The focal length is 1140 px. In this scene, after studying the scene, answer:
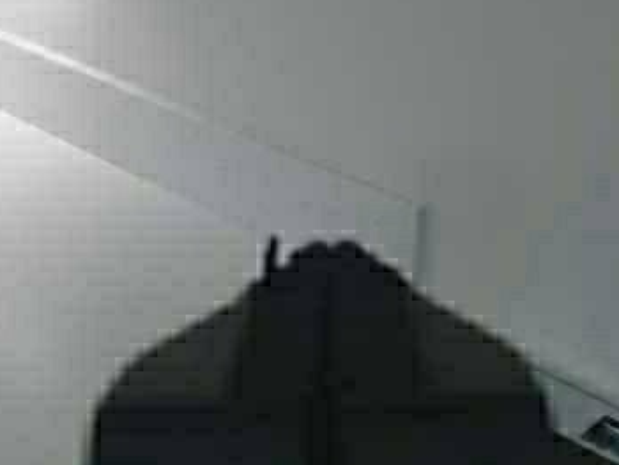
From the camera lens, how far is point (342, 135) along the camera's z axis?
3.326 feet

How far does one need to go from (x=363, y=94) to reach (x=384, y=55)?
0.152ft

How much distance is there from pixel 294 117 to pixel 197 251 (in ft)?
0.539

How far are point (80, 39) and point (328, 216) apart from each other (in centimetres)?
36.7

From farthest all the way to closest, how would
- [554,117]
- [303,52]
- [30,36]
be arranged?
[30,36] → [303,52] → [554,117]

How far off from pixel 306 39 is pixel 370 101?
3.29 inches

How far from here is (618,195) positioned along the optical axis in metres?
0.841

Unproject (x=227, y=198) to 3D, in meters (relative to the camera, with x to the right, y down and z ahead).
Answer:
(-0.082, -0.034, 1.150)

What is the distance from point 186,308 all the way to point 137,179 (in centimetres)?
27.2

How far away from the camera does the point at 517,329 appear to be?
95.5cm

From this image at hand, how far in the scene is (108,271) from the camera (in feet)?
3.482

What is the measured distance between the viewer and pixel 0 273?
1051 mm

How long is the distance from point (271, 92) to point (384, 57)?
14.6 centimetres

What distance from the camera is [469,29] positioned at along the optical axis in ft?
2.890

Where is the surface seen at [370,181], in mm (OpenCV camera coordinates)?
(54, -46, 1011)

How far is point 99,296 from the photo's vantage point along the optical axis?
3.357 feet

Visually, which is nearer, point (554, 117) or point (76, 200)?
point (554, 117)

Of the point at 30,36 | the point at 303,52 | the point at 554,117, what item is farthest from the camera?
the point at 30,36

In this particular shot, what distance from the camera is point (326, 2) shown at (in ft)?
3.187

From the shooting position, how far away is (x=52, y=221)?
1144mm

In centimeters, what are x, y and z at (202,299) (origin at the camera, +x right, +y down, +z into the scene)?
(-9.5, 6.0, 102.1)

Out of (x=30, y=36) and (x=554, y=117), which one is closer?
(x=554, y=117)
